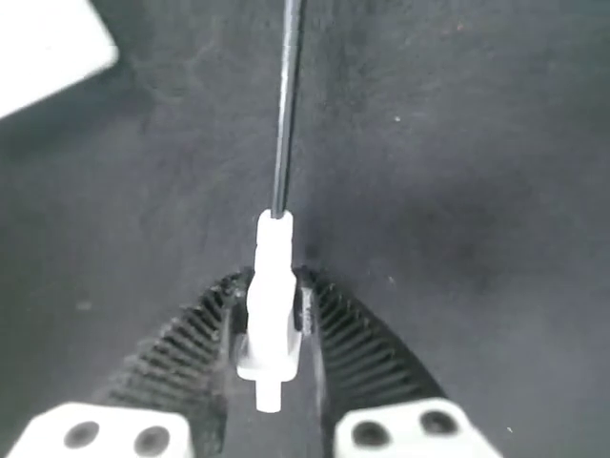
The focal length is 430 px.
[request] Looking at this photo, what's the depth of point x=185, y=75? Answer in centimetres.
[reply] approximately 11 centimetres
[request] Quick one: depth of point x=148, y=363? Answer in centimetres.
[reply] approximately 9 centimetres
[request] Which is at a greater distance from the camera, point x=313, y=285 or point x=127, y=260?
[reply] point x=127, y=260
[request] Depth-wise, which is further back, point x=104, y=193 or point x=103, y=378?
[reply] point x=103, y=378
[request] How far does point x=410, y=331 lie from the point of view of this shot? Answer in centimetres.
[reply] approximately 15 centimetres
